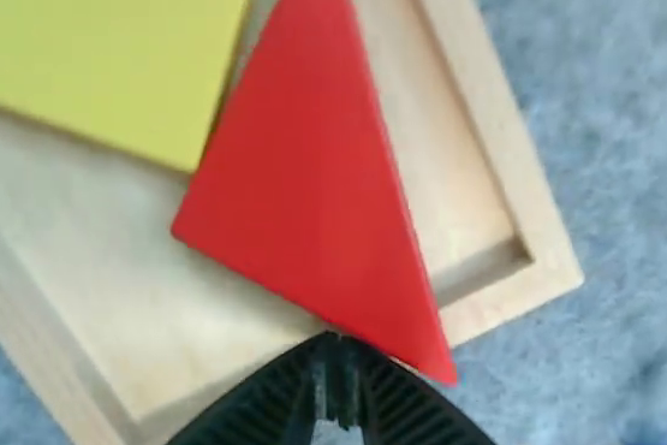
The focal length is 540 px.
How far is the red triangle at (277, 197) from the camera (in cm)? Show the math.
Actual size ≈ 4.8 cm
Edge pixels: (173, 227), (396, 165)
Apparent size = √((396 - 173)² + (227 - 165)²) = 231 px
Depth = focal length · actual size / apparent size = 540 · 4.8 / 231 = 11.2 cm
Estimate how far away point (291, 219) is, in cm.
10.8
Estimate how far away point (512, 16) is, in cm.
11.4
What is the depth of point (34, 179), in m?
0.117
